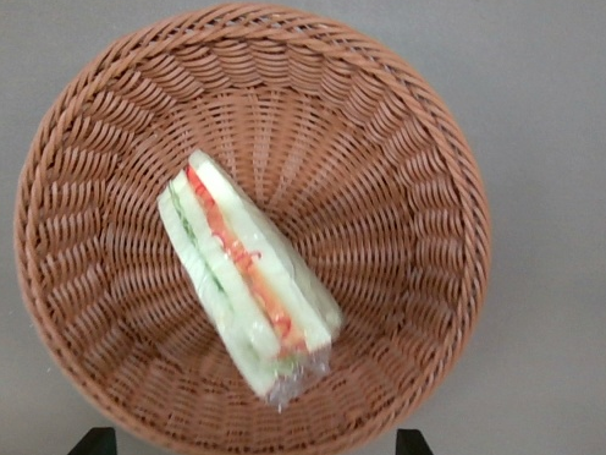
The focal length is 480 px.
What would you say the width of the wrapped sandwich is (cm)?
5.8 cm
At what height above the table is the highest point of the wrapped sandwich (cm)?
13.2 cm
